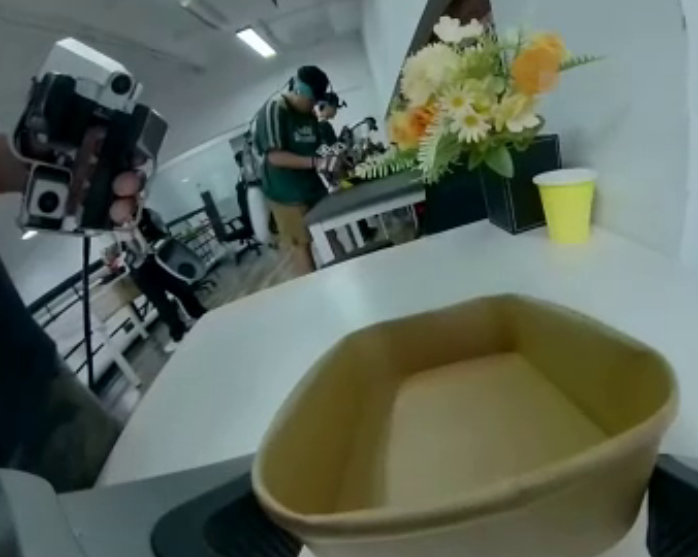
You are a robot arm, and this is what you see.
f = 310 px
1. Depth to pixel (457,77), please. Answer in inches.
That's 9.5 inches.
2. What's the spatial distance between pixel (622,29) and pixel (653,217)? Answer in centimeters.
About 19.2 centimeters, straight-line.
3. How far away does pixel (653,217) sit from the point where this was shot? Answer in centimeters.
Roughly 20.7 centimeters.
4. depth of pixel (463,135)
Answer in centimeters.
24.4 centimeters, roughly.
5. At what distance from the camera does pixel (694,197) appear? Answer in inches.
That's 6.1 inches.
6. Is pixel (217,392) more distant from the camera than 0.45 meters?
No
